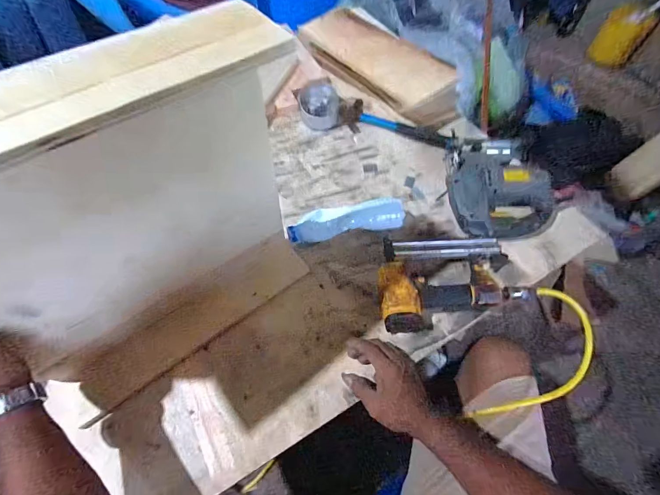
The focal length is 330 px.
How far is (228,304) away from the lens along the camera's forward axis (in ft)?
1.85

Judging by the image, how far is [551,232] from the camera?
2.159 feet

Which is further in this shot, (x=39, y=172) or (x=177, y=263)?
(x=177, y=263)

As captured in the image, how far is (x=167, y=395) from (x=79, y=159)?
34.8 centimetres

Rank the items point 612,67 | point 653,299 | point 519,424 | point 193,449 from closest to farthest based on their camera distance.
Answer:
point 193,449 → point 519,424 → point 653,299 → point 612,67

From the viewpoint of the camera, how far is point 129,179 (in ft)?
1.36

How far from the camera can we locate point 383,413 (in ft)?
1.48

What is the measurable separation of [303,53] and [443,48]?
631 millimetres

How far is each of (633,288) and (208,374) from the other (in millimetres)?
1693

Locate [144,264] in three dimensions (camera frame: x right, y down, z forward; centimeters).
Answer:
(-26.2, 2.4, 46.9)

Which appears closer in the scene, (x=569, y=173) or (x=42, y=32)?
(x=42, y=32)

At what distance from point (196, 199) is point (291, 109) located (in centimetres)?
45.7

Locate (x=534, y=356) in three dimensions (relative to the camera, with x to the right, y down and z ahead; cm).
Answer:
(35.1, 18.7, 57.8)

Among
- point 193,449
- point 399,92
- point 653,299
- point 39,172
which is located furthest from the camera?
point 653,299

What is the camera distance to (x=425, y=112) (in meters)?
0.79

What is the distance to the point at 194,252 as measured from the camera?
517 mm

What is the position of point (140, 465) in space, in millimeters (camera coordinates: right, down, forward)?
(-258, 297, 452)

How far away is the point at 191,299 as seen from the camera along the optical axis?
1.755ft

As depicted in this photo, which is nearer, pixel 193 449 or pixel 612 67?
pixel 193 449

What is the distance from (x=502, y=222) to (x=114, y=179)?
659mm

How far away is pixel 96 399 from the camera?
486 millimetres

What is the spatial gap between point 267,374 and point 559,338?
48.8 centimetres

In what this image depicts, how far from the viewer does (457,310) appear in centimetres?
57.6
